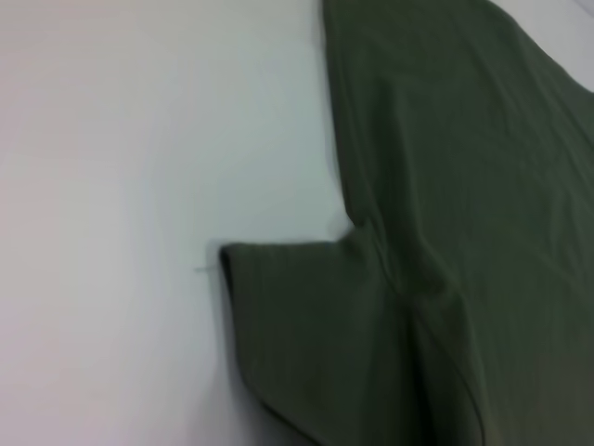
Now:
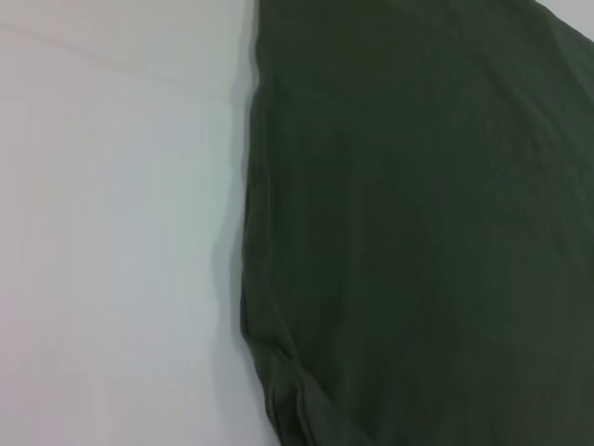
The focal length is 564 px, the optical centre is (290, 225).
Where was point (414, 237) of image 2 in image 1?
[432, 156]
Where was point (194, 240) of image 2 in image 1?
[299, 122]
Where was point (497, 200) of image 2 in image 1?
[483, 145]
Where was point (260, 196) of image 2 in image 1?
[336, 103]
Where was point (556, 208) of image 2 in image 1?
[520, 160]
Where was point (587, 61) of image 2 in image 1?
[540, 62]
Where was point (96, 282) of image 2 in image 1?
[246, 134]
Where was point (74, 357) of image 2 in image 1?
[241, 176]
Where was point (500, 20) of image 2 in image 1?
[482, 17]
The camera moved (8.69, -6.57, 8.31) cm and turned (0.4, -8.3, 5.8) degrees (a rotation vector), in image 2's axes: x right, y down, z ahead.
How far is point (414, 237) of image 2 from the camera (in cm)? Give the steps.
Match in image 1: (432, 156)
Lens distortion: small
Without the rotation = (432, 156) rotated by (-0.4, 8.3, -5.8) degrees = (514, 138)
Shift in x = 514 − 414 = 100 px
Pixels from centre = 514 − 290 = 224 px
Depth = (focal length × move right − pixels from centre × move ahead) / shift = (564 × 8.69 − 224 × 8.31) / 100 = (4901.16 − 1861.44) / 100 = 3039.72 / 100 = 30.4 cm
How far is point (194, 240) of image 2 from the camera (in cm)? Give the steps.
Match in image 1: (299, 122)
Lens distortion: small
Without the rotation = (299, 122) rotated by (-0.4, 8.3, -5.8) degrees = (371, 120)
Shift in x = 371 − 194 = 177 px
Pixels from centre = 371 − 290 = 81 px
Depth = (focal length × move right − pixels from centre × move ahead) / shift = (564 × 8.69 − 81 × 8.31) / 177 = (4901.16 − 673.11) / 177 = 4228.05 / 177 = 23.9 cm
